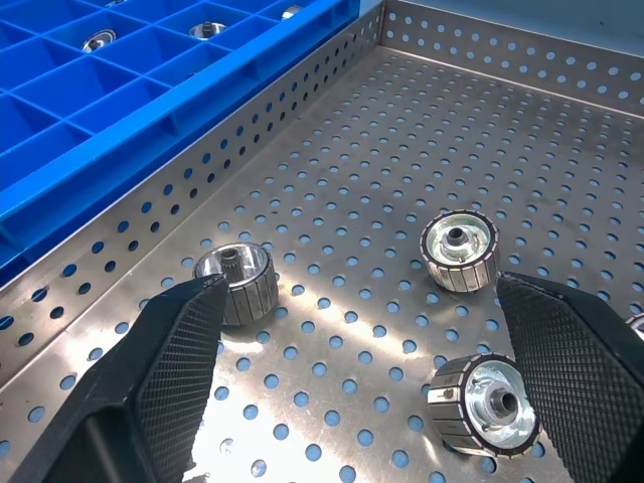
- nearer item, the spot at pixel (555,204) vs the spot at pixel (78,191): the spot at pixel (78,191)
- distance between the spot at pixel (78,191) and the spot at pixel (405,330): 171 millimetres
- larger camera distance the spot at pixel (347,410) or the spot at pixel (135,34): the spot at pixel (135,34)
- farther one between the spot at pixel (351,149) and the spot at pixel (405,330): the spot at pixel (351,149)
- Distance (the spot at pixel (135,34), the spot at pixel (347,410)): 300 millimetres
- the spot at pixel (509,392) distance from the spot at pixel (555,204): 166 millimetres
- depth of the spot at pixel (509,392): 147 millimetres
